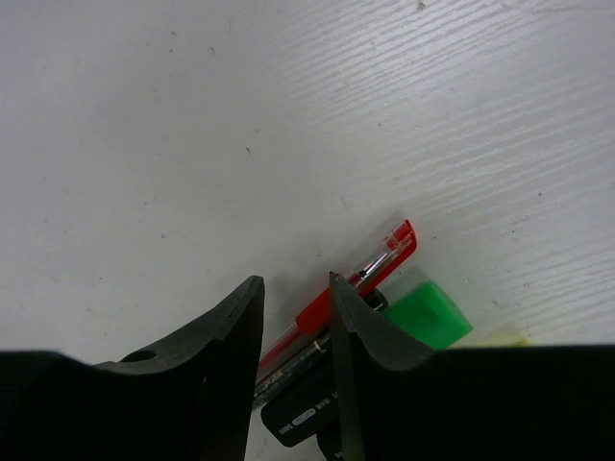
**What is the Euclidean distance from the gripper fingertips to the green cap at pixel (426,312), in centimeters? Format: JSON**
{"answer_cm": 5.3}

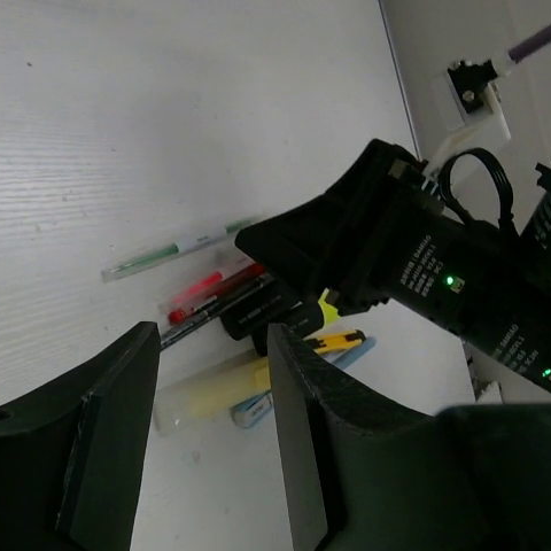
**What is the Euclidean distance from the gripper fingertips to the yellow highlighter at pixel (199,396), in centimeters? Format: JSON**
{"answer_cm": 16.2}

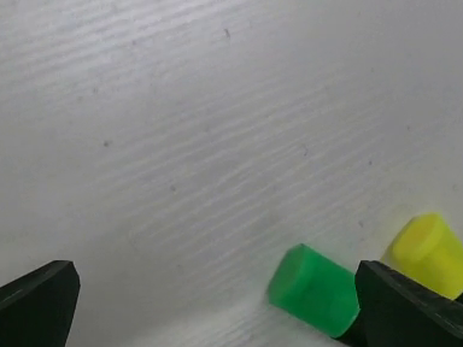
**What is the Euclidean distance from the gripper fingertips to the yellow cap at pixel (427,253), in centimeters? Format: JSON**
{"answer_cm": 9.4}

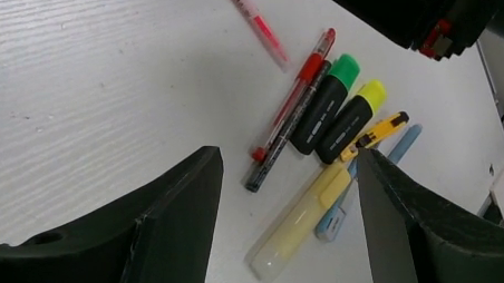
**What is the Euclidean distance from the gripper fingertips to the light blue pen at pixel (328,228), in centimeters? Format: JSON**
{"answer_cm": 23.5}

